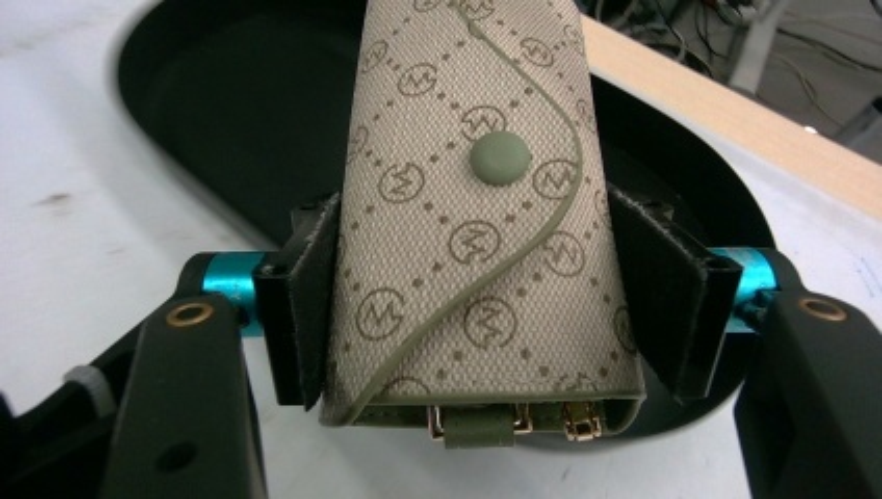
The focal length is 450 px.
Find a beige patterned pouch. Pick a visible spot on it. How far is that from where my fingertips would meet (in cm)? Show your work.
Where the fingertips would meet: pixel (476, 275), depth ≈ 11.2 cm
Beige patterned pouch: pixel (481, 333), depth ≈ 8.2 cm
Ahead = object depth − fingertip depth = 8.2 − 11.2 = -3.0 cm
Right of the fingertips ≈ -0.1 cm
Down from the fingertips ≈ 0.9 cm
Distance = √(ahead² + right² + down²) = √((-3.0)² + (-0.1)² + 0.9²) = 3.1 cm
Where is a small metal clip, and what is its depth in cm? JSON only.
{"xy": [583, 429], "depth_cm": 8.8}
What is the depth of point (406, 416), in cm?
9.1
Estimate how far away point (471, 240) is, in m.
0.086
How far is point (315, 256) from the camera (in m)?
0.086
